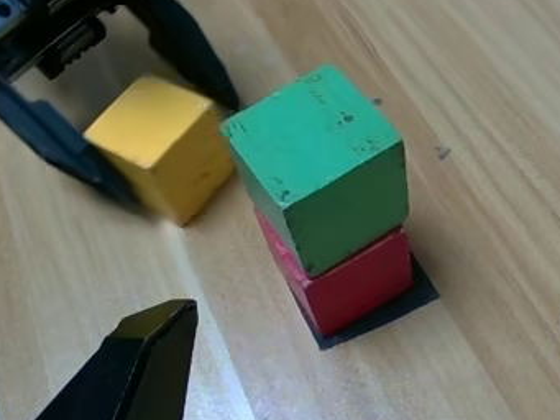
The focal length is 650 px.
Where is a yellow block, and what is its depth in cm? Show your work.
Location: (158, 130)
Endpoints: (121, 95), (216, 190)
Span in the image = sqrt((216 - 121)^2 + (190 - 95)^2) = 134 px
Physical span: about 5.6 cm
Depth = focal length * physical span / span in the image = 650 * 5.6 / 134 = 27.2 cm
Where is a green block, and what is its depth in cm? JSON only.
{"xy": [319, 153], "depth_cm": 19.1}
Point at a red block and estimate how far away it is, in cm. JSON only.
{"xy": [337, 297], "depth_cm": 23.3}
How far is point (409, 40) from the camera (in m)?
0.324
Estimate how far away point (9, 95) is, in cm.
27.5
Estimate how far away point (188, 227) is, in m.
0.288
